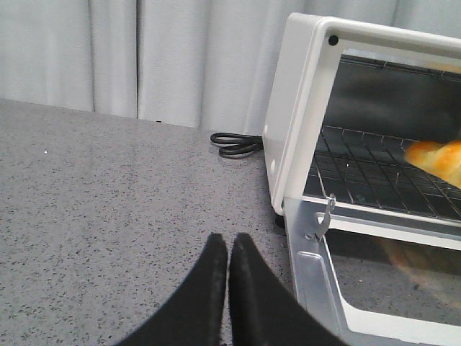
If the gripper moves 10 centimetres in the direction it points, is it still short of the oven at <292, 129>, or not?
yes
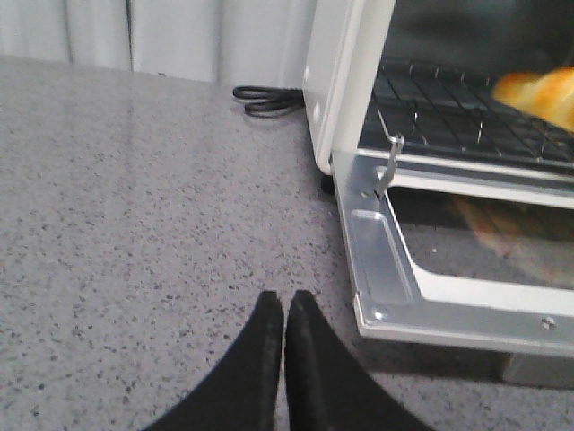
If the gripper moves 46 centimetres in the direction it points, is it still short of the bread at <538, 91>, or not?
no
